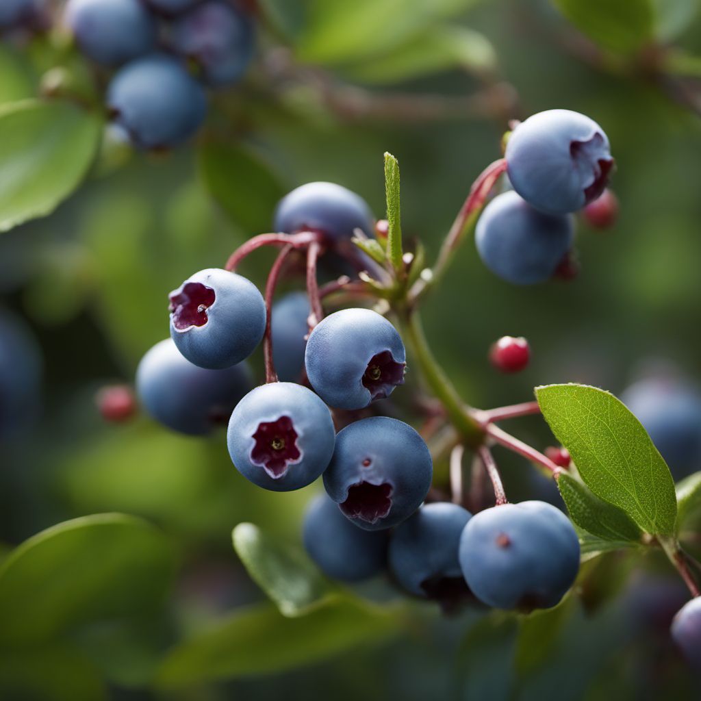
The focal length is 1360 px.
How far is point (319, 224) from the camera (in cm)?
16.7
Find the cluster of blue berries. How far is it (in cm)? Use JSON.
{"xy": [543, 195], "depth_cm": 15.4}
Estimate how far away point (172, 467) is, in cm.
23.7
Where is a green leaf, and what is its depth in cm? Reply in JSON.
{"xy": [274, 642], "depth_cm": 18.1}
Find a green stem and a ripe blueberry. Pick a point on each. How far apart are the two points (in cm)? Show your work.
Green stem: pixel (439, 381), depth ≈ 16.1 cm
Ripe blueberry: pixel (520, 556), depth ≈ 14.2 cm
Gap in the image plane ≈ 1.9 cm
Depth gap = 16.1 - 14.2 = 1.9 cm
Distance = √(gap in the image plane² + depth gap²) = √(1.9² + 1.9²) = 2.7 cm
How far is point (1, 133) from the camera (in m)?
0.18
